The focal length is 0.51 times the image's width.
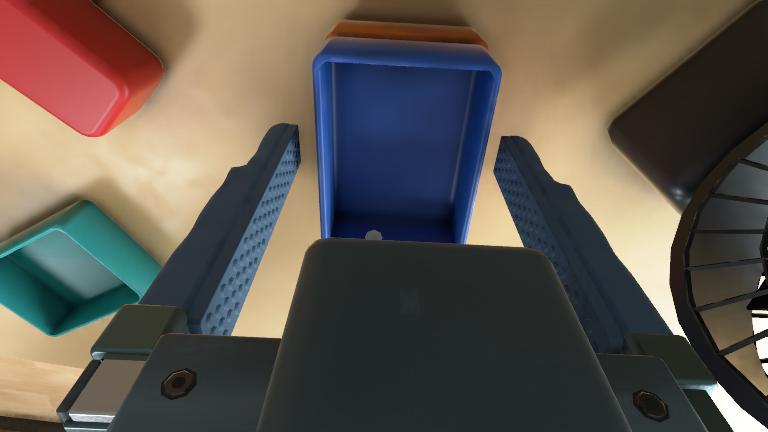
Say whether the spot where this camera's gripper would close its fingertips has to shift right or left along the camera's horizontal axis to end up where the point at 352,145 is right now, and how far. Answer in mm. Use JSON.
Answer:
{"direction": "left", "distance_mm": 19}

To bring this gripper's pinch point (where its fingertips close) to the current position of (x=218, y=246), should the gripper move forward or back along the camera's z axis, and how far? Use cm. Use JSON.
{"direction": "back", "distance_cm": 7.0}

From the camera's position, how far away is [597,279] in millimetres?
94

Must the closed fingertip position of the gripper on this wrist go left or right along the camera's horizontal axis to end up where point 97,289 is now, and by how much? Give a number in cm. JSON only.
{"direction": "left", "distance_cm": 19.2}

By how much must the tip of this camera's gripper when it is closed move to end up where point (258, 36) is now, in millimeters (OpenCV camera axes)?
(-60, -50, 8)

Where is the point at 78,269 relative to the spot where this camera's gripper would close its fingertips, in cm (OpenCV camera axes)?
(-19.7, 6.1, 8.7)

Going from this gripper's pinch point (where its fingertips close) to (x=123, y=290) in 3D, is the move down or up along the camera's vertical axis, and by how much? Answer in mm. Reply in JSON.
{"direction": "down", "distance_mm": 75}

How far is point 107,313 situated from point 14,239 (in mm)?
63

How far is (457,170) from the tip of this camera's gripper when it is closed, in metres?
0.029

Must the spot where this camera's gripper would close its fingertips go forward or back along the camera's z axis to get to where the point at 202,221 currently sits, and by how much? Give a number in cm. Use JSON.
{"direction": "back", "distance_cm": 6.1}

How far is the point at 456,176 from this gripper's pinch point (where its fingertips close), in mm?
31

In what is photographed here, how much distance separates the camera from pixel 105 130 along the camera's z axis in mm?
167

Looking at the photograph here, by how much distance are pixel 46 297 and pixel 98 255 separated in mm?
84

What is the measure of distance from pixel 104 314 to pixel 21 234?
6.3 cm

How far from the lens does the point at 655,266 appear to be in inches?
9.67

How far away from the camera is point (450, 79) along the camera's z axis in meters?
0.155

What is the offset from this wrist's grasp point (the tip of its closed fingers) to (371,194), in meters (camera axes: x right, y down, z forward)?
(-0.012, 0.018, 0.019)

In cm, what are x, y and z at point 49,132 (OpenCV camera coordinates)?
(-16.8, -4.2, 20.3)

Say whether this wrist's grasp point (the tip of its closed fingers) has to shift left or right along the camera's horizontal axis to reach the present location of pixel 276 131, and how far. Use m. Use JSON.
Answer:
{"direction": "left", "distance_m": 0.047}

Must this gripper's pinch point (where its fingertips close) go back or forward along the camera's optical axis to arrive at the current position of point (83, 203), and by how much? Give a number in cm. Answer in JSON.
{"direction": "forward", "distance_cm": 5.4}
